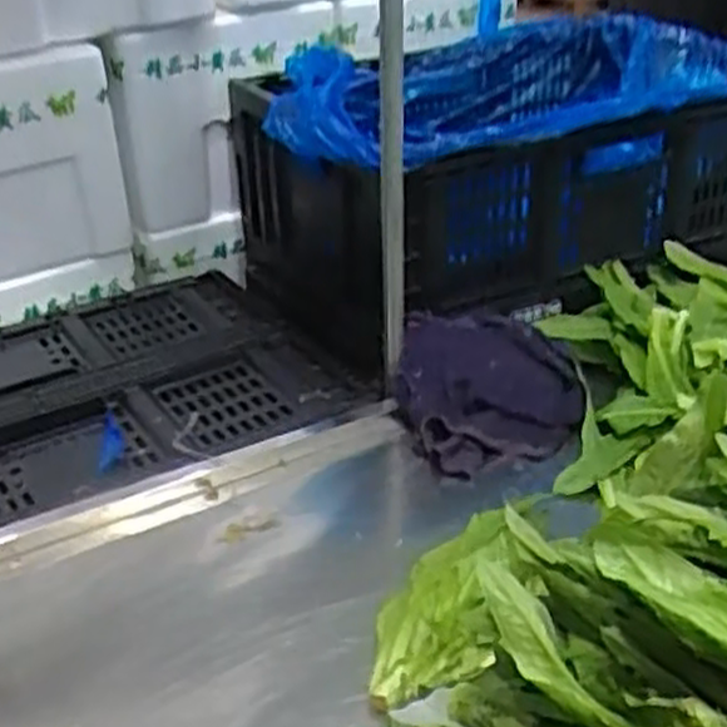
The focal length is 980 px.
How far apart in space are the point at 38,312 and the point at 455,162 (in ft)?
1.817

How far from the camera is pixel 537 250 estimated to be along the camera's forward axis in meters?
1.042

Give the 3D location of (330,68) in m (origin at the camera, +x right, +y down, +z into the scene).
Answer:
(-0.035, -0.304, 1.046)

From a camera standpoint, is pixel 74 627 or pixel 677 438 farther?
pixel 74 627

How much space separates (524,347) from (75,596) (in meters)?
0.461

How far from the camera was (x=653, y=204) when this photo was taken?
110.3 cm

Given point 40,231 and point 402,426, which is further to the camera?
point 40,231

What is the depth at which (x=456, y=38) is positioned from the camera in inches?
52.31

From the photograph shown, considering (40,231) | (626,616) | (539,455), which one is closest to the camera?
(626,616)

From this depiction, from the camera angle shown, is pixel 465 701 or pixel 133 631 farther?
pixel 133 631

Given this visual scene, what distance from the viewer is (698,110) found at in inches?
40.83

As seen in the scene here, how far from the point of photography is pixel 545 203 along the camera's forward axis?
40.77 inches

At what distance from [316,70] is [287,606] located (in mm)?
597

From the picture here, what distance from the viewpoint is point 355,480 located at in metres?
0.902

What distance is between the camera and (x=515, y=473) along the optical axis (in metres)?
0.887

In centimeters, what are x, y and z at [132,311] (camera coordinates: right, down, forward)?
(-28.4, -6.3, 121.5)

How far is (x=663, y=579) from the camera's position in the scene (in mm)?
436

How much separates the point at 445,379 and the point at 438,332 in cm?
6.7

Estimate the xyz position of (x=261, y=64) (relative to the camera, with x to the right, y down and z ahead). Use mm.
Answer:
(-125, -363, 1231)

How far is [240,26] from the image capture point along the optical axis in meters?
1.268

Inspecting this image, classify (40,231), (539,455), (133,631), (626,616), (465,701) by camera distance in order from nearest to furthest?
1. (626,616)
2. (465,701)
3. (133,631)
4. (539,455)
5. (40,231)

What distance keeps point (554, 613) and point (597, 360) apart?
561 mm

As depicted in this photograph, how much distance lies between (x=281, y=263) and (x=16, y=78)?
14.72 inches
